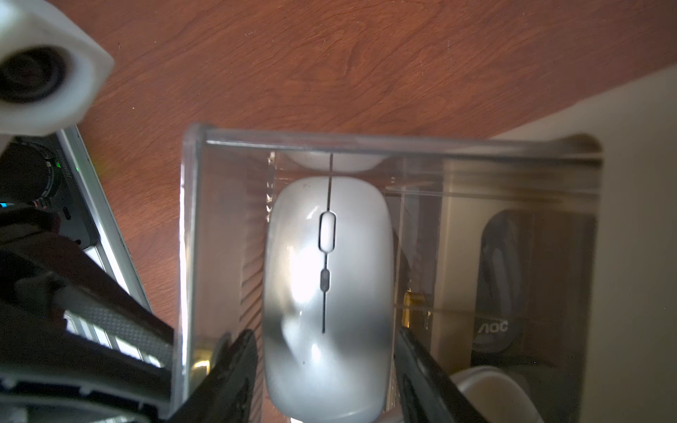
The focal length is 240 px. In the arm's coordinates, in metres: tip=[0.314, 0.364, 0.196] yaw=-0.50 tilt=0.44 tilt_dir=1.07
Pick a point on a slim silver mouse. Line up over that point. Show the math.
Slim silver mouse: at (302, 345)
Going straight down, the gripper lands at: (330, 344)
Offset right in the image ≈ -0.011 m
Offset up in the image ≈ 0.000 m
Image right, in the arm's axes = (cos(yaw), sin(yaw)) = (cos(-0.50), sin(-0.50)) = (0.878, -0.479)
Image up, in the arm's axes = (-sin(yaw), cos(yaw)) = (0.479, 0.878)
Move = offset right × image right + offset up × image up = -0.011 × (0.878, -0.479) + 0.000 × (0.479, 0.878) = (-0.010, 0.005) m
Target = tip + move = (0.314, 0.364) + (-0.010, 0.005) = (0.304, 0.369) m
Distance to move = √((-0.010)² + 0.005²) = 0.011 m
Lined up to begin with (within 0.02 m)? 0.011 < 0.02, so yes
